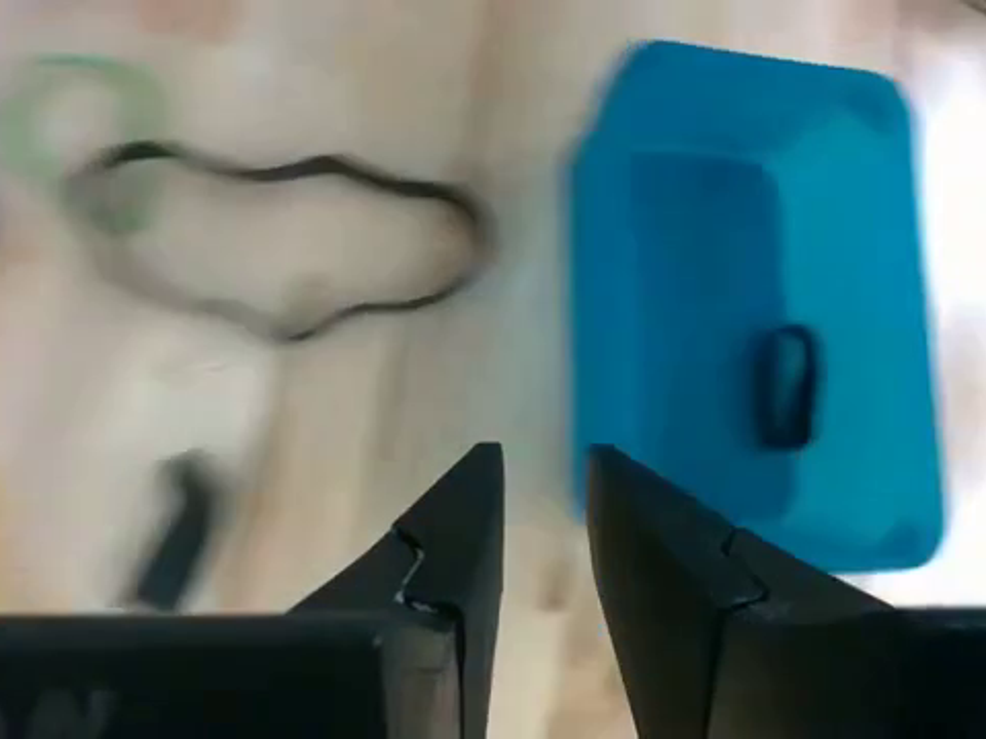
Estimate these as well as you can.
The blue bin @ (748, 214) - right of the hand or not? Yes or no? yes
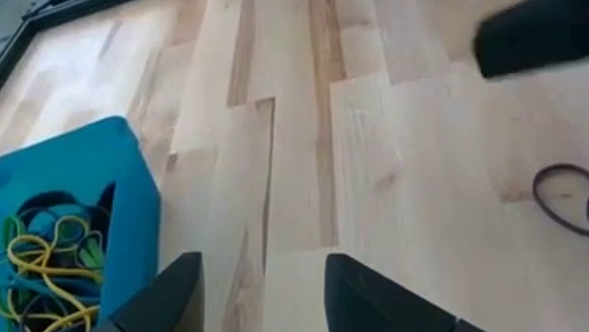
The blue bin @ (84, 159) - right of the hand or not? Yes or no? no
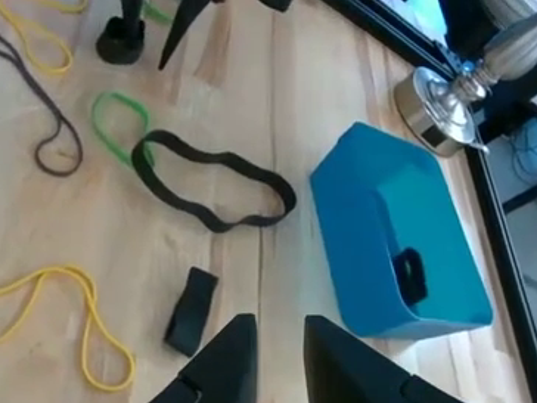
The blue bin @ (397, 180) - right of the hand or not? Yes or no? yes
